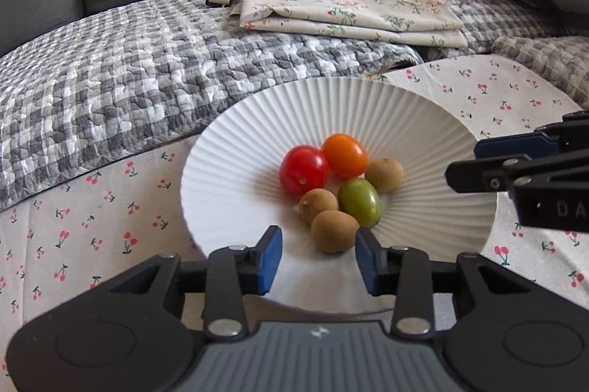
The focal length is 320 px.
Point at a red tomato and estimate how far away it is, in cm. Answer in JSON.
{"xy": [304, 170], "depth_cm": 21.2}
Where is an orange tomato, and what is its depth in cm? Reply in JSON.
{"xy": [345, 155], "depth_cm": 22.9}
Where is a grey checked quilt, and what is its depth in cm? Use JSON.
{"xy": [108, 85], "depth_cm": 26.8}
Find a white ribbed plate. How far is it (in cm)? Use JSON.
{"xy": [237, 136], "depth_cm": 24.3}
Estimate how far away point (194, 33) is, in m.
0.350
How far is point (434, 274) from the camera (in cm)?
9.4
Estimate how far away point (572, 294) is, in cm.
15.8
